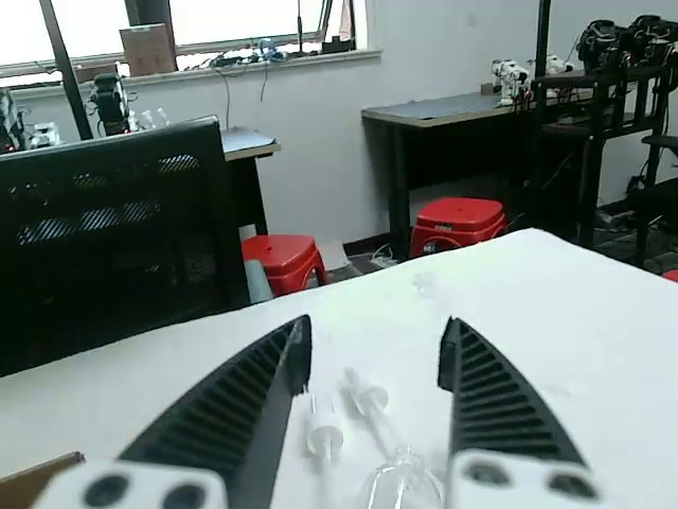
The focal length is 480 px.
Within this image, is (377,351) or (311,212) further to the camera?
(311,212)

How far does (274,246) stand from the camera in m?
1.622

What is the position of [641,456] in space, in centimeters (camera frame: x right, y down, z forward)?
(19.4, 13.1, 30.1)

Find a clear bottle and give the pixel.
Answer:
(400, 488)

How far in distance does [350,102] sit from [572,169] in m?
1.013

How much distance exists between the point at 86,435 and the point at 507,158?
2.194m

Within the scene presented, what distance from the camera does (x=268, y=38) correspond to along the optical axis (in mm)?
2055

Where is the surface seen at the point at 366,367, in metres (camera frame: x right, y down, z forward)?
(0.029, 0.104, 0.418)

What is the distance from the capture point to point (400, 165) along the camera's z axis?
210.9cm

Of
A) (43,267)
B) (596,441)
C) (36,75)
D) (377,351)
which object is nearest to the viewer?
(596,441)

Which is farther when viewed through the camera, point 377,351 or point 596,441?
point 377,351

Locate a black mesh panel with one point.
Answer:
[118,232]

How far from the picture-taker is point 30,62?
6.029 feet

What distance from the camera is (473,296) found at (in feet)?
1.662

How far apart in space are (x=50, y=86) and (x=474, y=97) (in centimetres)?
174.5

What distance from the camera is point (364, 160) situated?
2.305 m

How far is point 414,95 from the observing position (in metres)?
2.290

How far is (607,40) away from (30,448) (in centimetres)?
190.5

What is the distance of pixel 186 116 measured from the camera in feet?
6.529
